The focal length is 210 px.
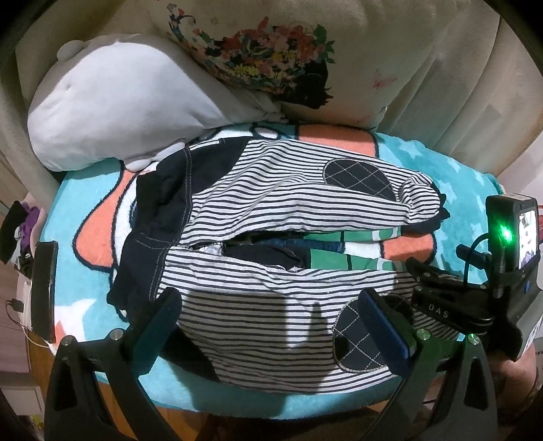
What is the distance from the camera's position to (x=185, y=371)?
159 millimetres

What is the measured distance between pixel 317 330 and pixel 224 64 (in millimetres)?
306

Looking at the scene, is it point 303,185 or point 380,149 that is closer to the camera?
point 303,185

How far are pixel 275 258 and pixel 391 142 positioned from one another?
296mm

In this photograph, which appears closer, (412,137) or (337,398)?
(337,398)

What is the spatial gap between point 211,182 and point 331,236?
0.151 metres

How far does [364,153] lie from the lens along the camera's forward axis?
0.281m

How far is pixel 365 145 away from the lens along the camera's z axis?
0.949 feet

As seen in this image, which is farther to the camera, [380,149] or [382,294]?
[380,149]

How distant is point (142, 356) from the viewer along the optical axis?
0.199ft

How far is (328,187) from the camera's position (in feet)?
0.697

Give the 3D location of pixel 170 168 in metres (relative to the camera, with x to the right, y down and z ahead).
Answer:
(-0.117, -0.069, 0.219)

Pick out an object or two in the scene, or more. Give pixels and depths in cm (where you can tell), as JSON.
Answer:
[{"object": "floral cushion", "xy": [265, 54], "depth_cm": 16.6}, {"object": "green light", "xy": [506, 232]}, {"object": "grey-white plush", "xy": [112, 109], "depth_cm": 16.4}, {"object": "teal star-patterned blanket", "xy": [451, 170]}]

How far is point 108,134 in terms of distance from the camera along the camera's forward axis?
0.607ft

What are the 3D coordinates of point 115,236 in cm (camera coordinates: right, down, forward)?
(-19.4, 1.2, 21.0)

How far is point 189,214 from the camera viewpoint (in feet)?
0.677

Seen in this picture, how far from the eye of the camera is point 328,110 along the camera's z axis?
261 mm

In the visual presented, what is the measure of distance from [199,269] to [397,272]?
8.27 inches
